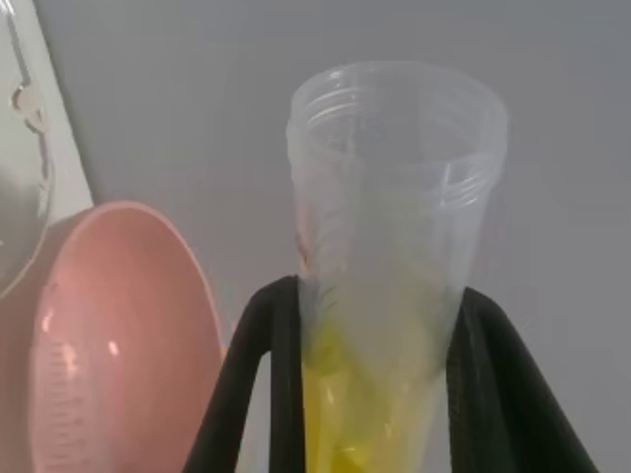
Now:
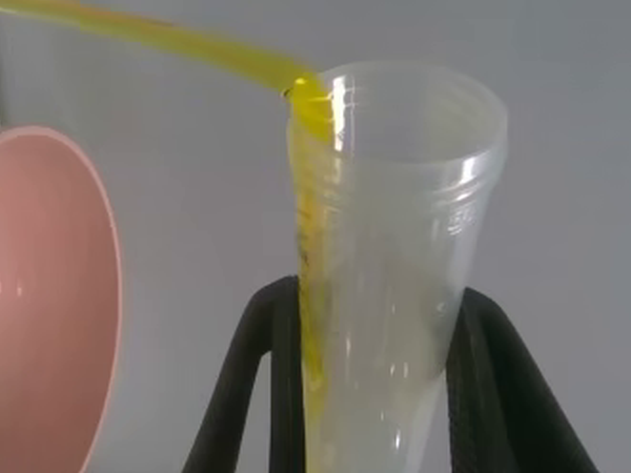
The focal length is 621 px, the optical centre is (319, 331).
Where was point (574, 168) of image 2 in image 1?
[624, 124]
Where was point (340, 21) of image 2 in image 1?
[365, 48]
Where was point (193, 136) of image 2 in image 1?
[257, 184]
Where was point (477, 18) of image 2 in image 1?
[491, 9]
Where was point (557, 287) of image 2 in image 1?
out of view
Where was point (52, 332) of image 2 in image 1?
[167, 382]
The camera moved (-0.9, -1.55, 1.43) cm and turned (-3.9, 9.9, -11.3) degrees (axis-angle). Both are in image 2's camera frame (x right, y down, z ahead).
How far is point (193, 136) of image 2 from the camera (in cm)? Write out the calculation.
Same point in image 1: (257, 184)
Lens distortion: small
Corrected for the turn = (257, 184) rotated by (3.9, -9.9, 11.3) degrees = (180, 113)
Disparity in y = 113 − 136 = -23 px
Pixels from centre = 113 − 331 = -218 px
Depth = (focal length × move down − pixels from centre × move ahead) / disparity = (621 × (-1.55) − (-218) × 1.43) / (-23) = (-962.55 − (-311.74)) / (-23) = -650.81 / (-23) = 28.3 cm
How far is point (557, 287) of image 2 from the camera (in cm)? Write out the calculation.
Same point in image 1: out of view, so can't triangulate
Depth ≈ 31.2 cm
